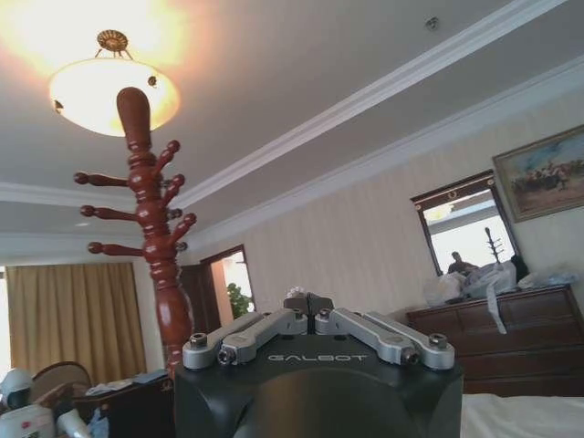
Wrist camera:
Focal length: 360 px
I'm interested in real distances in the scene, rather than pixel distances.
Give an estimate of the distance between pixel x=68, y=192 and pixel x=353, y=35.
About 9.4ft.
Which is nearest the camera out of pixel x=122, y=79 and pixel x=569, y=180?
Pixel x=122, y=79.
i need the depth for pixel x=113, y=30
About 5.7ft.
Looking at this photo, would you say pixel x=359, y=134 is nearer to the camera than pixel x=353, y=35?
No.
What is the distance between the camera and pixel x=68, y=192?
About 11.0ft.
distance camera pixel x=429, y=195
About 11.2ft.
